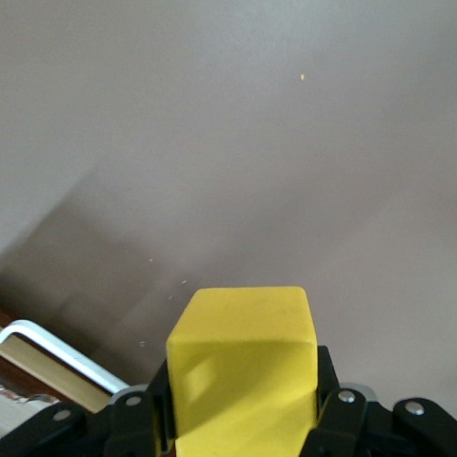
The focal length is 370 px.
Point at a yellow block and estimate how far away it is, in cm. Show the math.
Location: (243, 356)
Endpoints: (168, 371), (316, 371)
Span in the image = 316 - 168 = 148 px
Physical span ≈ 5.0 cm
Distance = focal length * physical span / span in the image = 370 * 5.0 / 148 = 12.5 cm
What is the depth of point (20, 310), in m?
0.518
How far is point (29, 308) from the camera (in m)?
0.518
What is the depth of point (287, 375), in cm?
12.5
